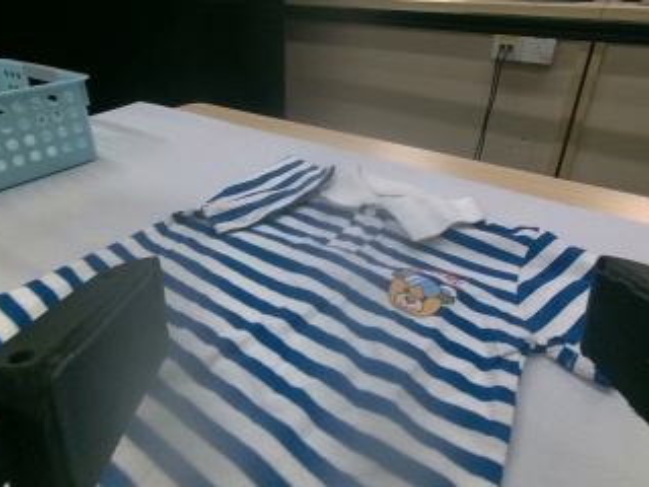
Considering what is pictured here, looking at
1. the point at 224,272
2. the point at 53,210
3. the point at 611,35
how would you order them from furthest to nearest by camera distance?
the point at 611,35, the point at 53,210, the point at 224,272

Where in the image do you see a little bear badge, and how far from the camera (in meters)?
(420,293), 0.262 meters

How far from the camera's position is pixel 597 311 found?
0.087 metres

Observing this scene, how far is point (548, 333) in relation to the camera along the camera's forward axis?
23.2 centimetres

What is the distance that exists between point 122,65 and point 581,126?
1.248 metres

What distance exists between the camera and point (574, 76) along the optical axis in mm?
1214

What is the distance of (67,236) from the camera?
0.335 m

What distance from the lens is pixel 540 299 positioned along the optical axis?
0.256m

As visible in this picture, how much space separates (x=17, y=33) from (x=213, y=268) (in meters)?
0.900

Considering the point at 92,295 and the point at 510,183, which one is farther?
the point at 510,183

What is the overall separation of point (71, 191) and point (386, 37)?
1.295 m

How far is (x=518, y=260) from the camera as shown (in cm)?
28.5

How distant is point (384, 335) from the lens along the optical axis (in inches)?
9.24

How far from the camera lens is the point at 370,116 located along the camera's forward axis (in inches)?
62.87

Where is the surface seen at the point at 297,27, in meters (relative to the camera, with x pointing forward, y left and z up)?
(1.590, 0.098, 0.782)

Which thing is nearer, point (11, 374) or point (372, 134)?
point (11, 374)

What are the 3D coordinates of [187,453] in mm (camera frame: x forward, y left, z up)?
(182, 56, -87)

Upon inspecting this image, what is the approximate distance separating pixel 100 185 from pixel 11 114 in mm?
92
